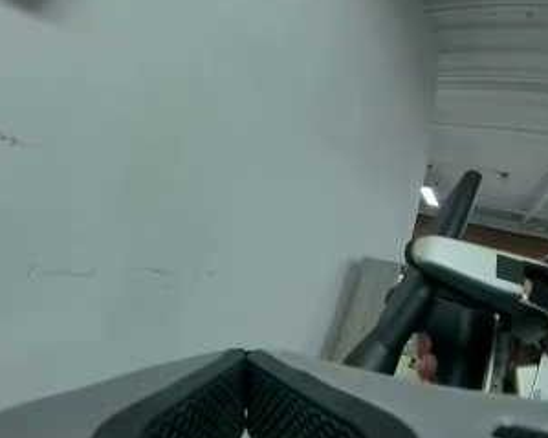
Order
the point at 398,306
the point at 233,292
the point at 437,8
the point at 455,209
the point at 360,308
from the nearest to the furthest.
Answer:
1. the point at 398,306
2. the point at 455,209
3. the point at 233,292
4. the point at 360,308
5. the point at 437,8

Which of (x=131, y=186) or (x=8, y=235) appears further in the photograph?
(x=131, y=186)

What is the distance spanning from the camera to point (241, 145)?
0.51 meters

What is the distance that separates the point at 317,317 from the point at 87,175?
0.81 m

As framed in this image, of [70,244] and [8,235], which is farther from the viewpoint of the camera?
[70,244]

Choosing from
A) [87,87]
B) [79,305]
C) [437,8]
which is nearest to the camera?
[87,87]

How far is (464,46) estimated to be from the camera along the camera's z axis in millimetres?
1705

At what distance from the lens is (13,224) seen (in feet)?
0.80

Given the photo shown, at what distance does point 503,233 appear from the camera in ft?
17.86

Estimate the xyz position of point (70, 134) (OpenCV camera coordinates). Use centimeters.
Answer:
(-24.8, -10.5, 28.1)

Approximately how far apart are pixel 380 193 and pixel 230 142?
0.84m

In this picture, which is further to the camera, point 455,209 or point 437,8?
point 437,8

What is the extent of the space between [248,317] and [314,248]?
283mm

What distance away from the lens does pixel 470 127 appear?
2.81m

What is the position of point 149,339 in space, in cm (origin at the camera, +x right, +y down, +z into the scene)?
(-20.9, 20.7, 41.8)

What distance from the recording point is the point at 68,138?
280mm

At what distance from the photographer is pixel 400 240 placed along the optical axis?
5.147 ft

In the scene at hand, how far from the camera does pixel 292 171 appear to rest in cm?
64.0

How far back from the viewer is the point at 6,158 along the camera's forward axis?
22.7cm

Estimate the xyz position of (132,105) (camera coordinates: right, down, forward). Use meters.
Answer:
(-0.191, -0.158, 0.335)

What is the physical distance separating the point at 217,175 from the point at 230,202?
0.06 metres

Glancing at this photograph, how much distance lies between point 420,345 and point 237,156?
41.6 centimetres

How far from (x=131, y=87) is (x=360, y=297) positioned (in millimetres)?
916
